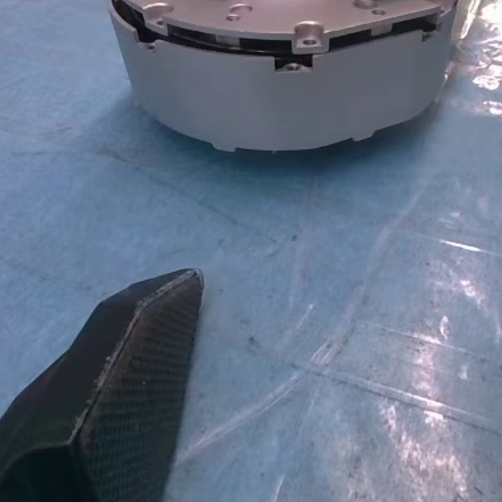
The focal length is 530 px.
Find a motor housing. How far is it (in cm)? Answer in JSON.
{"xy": [285, 83], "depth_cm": 11.5}
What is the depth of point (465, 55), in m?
0.186
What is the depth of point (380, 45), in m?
0.115
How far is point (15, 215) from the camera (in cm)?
12.9
